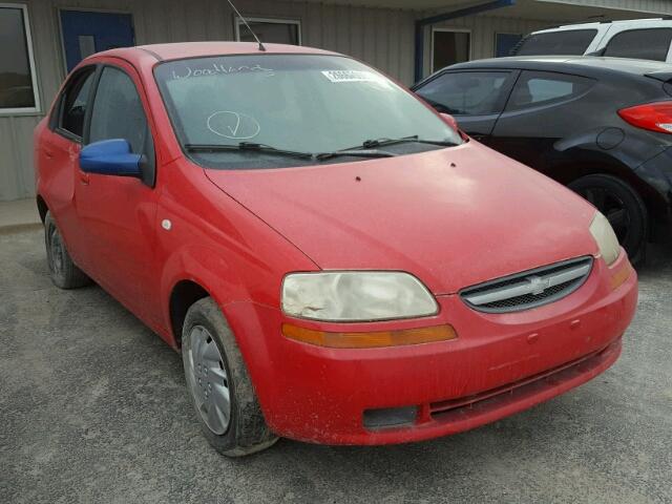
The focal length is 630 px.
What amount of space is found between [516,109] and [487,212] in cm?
281

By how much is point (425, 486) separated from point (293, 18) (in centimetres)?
826

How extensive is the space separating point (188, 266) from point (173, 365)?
106cm

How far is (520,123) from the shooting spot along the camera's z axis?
479cm

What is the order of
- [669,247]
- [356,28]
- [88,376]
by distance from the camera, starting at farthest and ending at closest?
[356,28]
[669,247]
[88,376]

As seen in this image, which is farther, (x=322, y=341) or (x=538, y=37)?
(x=538, y=37)

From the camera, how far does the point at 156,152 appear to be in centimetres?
273

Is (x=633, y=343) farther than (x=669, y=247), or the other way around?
(x=669, y=247)

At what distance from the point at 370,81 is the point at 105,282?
1845 mm

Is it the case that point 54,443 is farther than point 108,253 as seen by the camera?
No

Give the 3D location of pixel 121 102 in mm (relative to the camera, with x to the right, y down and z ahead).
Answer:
(-1117, -779, 3266)

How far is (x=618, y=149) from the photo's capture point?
4.25m

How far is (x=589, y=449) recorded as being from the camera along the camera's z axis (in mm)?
2484

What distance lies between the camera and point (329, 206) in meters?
2.31

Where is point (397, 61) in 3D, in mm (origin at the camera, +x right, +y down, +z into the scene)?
(1047, -3250, 10703)

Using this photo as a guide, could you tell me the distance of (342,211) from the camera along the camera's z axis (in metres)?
2.29

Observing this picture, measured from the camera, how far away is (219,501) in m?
2.23

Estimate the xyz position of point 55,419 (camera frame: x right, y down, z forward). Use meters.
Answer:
(-1.25, 0.74, 2.78)

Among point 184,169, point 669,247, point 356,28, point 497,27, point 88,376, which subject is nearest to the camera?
point 184,169

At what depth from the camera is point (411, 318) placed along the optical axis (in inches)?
78.2

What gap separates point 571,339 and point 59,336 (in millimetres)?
2896

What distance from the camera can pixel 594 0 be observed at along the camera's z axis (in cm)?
1131

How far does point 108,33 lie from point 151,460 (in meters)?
6.86
